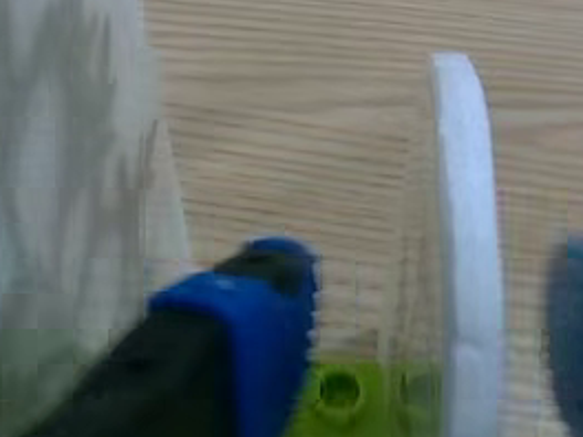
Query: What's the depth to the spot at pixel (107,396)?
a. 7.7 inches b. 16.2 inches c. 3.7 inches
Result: c
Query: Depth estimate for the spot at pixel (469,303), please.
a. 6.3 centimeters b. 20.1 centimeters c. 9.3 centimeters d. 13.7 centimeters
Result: c
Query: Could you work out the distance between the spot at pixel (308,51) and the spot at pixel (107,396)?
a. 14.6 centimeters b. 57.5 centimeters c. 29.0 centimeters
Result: a
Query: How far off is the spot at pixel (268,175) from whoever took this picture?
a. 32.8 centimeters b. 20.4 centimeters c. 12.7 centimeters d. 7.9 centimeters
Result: b
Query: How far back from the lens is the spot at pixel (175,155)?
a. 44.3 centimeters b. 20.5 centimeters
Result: b
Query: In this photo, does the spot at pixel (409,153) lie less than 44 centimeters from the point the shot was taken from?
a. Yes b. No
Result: a
